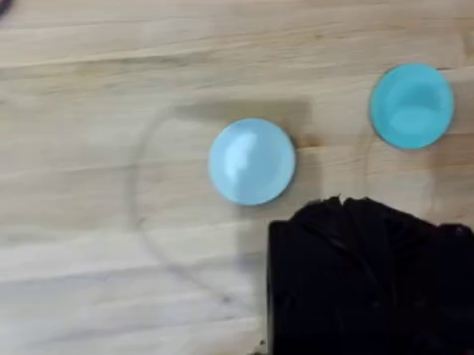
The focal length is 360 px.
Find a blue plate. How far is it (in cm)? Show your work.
Position in the image: (252, 152)
Endpoints: (209, 161), (295, 161)
Size in the image = 295 − 209 = 86 px
Actual size ≈ 11.7 cm
Distance = focal length × actual size / size in the image = 360 × 11.7 / 86 = 49.0 cm
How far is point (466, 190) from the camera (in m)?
0.520
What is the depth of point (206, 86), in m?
0.484
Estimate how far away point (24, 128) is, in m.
0.473
